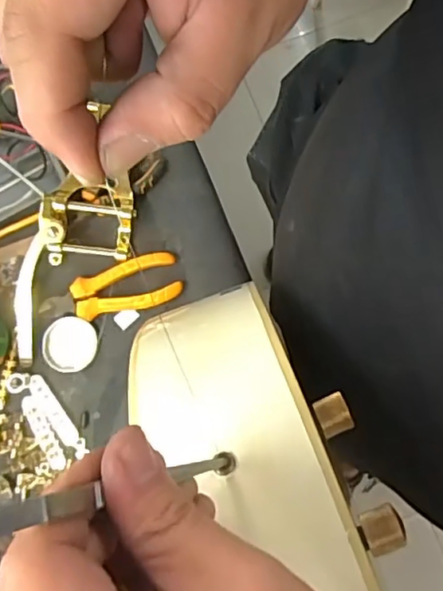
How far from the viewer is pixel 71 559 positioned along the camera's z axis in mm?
170

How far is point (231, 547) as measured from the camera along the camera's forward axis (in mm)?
186

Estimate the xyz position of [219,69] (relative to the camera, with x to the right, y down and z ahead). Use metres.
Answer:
(-0.001, -0.067, 0.159)

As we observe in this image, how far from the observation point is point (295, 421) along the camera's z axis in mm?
267

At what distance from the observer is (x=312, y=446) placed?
10.24 inches

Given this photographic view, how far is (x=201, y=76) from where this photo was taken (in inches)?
6.12

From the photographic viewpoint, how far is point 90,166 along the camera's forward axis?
162 millimetres

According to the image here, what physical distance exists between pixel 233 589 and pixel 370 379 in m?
0.16

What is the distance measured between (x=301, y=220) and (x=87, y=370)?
1.284 ft

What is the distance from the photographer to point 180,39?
157 mm

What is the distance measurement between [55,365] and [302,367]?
366 mm

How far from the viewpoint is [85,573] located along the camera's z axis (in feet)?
0.55

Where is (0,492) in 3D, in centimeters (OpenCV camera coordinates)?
(-22.2, 19.4, 62.6)

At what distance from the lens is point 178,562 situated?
182 mm

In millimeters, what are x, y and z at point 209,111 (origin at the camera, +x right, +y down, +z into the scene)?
(-4, -55, 161)
